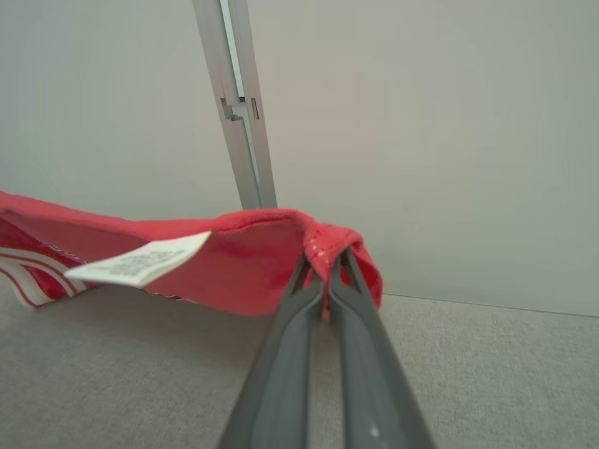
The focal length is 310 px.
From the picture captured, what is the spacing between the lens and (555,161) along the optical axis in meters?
0.382

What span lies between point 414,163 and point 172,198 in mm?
484

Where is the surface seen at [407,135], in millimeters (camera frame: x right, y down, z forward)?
(151, -124, 421)

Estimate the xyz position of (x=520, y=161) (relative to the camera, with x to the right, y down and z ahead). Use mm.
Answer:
(297, -84, 395)

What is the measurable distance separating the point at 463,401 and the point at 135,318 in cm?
31.3

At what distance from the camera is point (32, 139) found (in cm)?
64.7

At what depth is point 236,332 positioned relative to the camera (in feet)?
0.986

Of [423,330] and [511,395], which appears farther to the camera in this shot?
[423,330]

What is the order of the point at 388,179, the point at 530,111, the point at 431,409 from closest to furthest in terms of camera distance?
the point at 431,409, the point at 530,111, the point at 388,179

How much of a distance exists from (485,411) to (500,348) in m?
0.071

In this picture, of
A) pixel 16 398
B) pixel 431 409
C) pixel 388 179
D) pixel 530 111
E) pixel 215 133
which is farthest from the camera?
pixel 215 133

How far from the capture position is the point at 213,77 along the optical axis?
1.570 ft

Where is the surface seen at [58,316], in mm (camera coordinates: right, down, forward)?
(-253, 97, 330)

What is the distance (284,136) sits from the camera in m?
0.476

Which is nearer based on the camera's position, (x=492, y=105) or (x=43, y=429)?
(x=43, y=429)

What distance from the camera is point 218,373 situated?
264 mm

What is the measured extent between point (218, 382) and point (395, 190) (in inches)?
13.90

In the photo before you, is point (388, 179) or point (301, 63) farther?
point (388, 179)

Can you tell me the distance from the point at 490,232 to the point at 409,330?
0.264m

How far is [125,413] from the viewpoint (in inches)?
9.39

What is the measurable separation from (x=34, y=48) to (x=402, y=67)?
0.627 meters

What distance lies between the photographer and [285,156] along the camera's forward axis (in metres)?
0.494

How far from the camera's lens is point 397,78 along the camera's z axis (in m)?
0.389
